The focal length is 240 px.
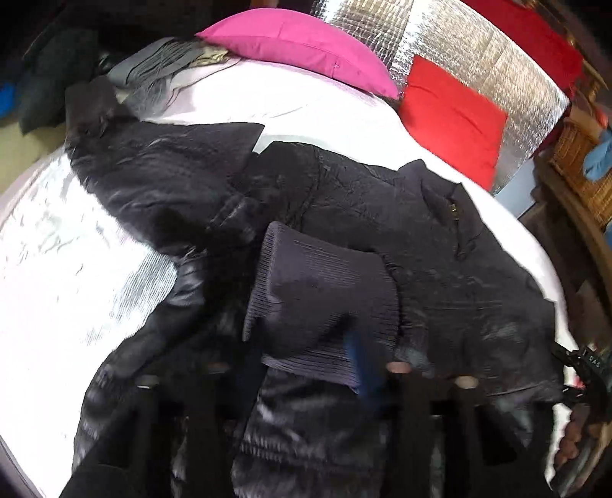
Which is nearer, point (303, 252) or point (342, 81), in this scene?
point (303, 252)

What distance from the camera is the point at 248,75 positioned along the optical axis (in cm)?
32.5

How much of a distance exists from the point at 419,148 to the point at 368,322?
513mm

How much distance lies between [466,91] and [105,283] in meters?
0.994

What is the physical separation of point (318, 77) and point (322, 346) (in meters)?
0.437

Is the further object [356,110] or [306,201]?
[356,110]

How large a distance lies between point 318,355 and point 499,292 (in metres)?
0.261

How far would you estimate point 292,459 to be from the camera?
9.2 cm

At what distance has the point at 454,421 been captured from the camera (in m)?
0.045

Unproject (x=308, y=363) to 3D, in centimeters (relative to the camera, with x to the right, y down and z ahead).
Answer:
(0.1, 5.0, 10.9)

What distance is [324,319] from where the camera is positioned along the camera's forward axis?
11.8 cm

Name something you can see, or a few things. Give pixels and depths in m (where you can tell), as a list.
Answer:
- grey scarf (153, 69)
- large black jacket (383, 215): 0.228 m
- pink pillow (298, 42)
- bed (314, 104): 0.341 m

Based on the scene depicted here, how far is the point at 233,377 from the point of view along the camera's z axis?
0.071 meters

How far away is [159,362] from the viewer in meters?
0.103

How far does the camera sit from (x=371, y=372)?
0.237ft

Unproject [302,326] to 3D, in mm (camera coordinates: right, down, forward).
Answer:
(-2, 32, 113)

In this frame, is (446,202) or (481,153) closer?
(446,202)

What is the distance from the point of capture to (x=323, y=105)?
1.126 feet
